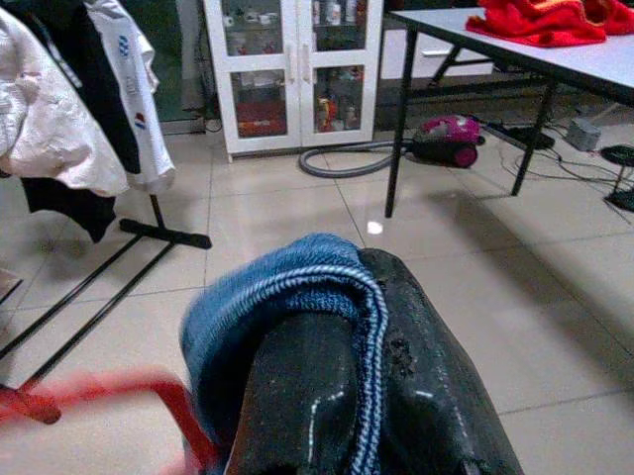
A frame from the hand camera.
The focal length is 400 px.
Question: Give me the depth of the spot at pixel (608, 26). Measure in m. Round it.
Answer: 0.84 m.

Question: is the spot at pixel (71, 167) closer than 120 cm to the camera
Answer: Yes.

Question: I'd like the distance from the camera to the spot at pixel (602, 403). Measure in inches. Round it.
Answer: 35 in.

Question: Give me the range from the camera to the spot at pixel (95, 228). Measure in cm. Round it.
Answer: 110 cm.

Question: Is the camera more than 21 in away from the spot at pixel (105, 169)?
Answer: Yes.

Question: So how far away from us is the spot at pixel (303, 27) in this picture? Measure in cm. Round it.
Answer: 153 cm.

